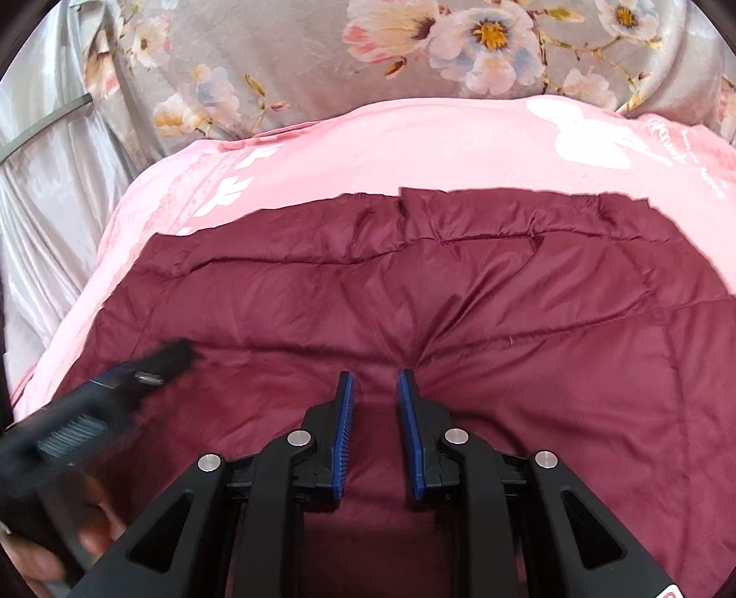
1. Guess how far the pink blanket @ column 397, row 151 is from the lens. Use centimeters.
36.5
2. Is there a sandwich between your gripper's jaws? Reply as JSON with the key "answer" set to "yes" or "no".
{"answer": "no"}
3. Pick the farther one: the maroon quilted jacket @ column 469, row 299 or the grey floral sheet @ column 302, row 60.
grey floral sheet
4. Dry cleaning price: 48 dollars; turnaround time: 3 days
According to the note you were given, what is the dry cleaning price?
48 dollars
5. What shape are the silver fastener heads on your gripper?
The silver fastener heads are round.
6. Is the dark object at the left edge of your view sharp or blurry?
Blurry
